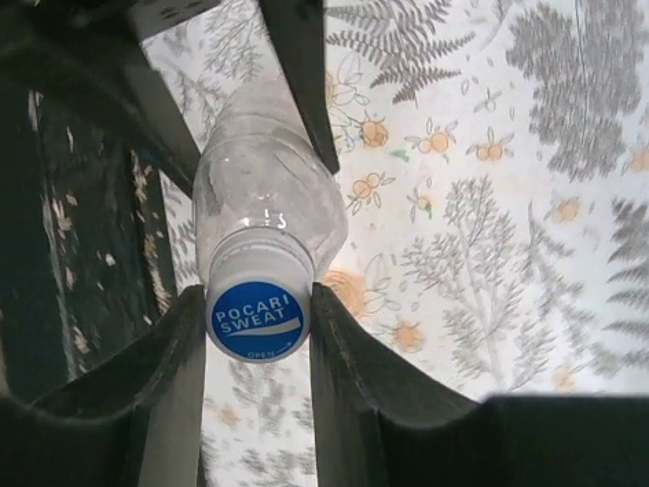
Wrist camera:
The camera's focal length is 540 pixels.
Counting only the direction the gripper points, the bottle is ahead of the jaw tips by 0.033 metres.
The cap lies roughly 0.010 metres from the fingertips.
